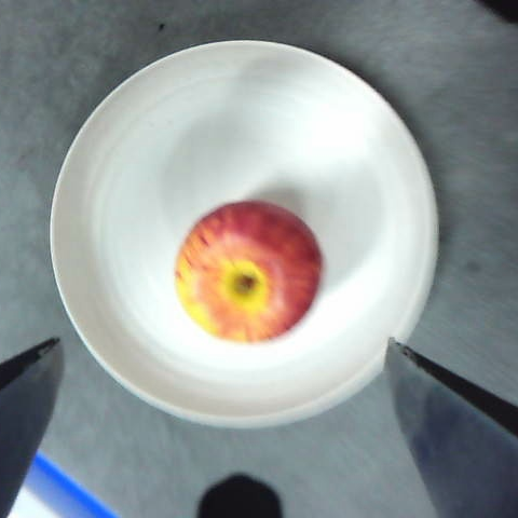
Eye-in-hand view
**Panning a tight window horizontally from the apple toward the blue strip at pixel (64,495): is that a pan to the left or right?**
left

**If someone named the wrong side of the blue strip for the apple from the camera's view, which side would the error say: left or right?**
left

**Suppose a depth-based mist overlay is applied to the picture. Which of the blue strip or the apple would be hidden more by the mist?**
the blue strip

